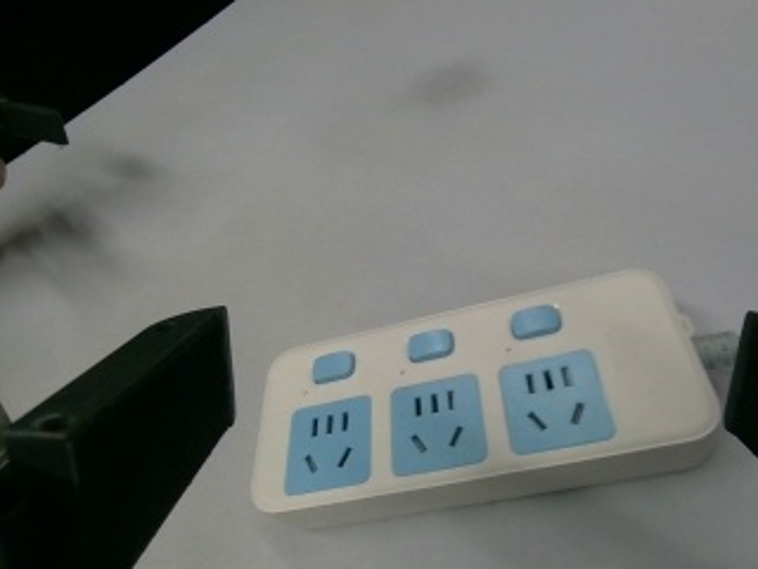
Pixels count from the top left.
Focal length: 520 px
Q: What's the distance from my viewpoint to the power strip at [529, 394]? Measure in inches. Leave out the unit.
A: 7.0
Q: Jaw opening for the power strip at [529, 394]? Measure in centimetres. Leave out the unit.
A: 7.1
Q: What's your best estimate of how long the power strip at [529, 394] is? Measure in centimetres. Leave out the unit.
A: 16.3
